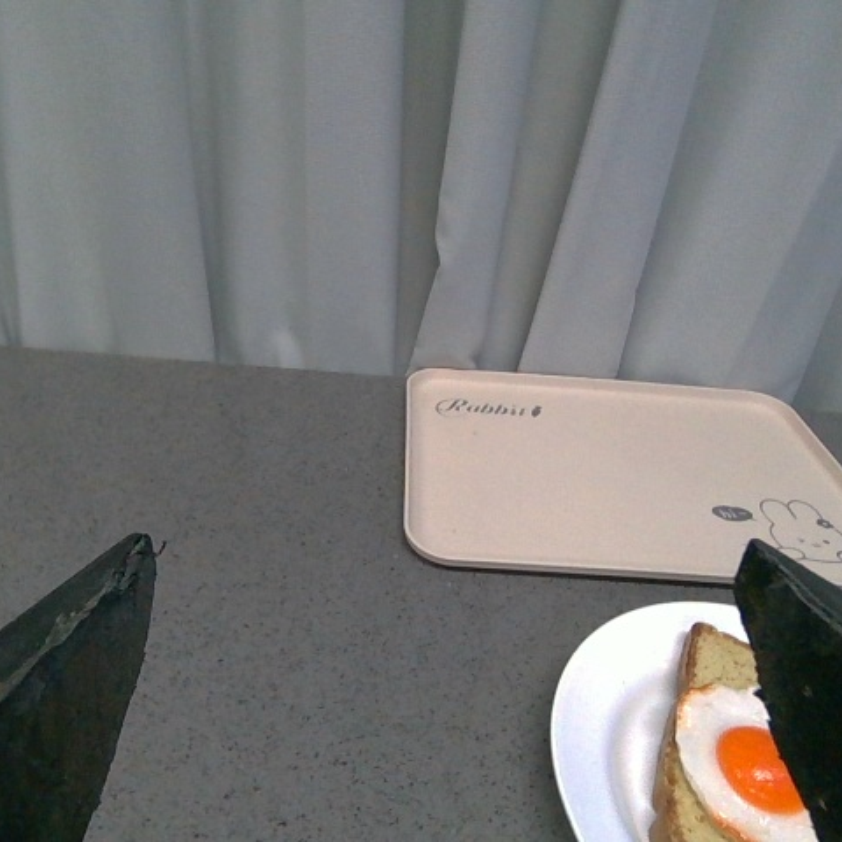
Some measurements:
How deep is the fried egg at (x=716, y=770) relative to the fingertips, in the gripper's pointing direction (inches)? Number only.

5.2

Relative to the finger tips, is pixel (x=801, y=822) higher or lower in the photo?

lower

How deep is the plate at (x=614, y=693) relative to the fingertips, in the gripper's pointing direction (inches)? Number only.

7.2

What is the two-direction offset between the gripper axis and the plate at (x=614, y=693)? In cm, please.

right 12.4; down 25.0

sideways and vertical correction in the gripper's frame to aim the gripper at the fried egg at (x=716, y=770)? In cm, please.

right 15.8; down 24.3

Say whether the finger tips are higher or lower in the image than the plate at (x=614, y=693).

higher

